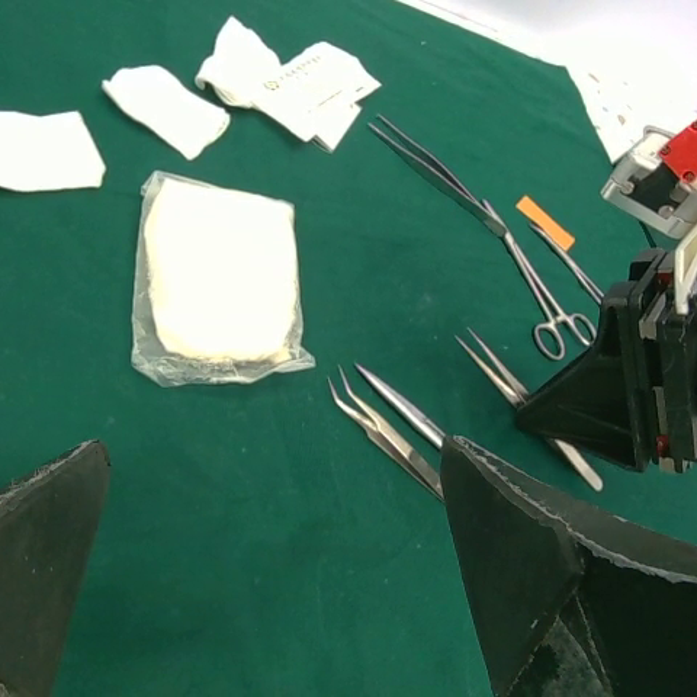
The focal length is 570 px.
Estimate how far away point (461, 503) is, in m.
0.129
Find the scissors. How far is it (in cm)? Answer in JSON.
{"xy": [410, 151], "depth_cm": 44.2}
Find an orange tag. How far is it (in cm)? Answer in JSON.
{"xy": [526, 206], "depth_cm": 47.6}
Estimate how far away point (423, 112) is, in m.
0.474
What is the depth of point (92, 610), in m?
0.216
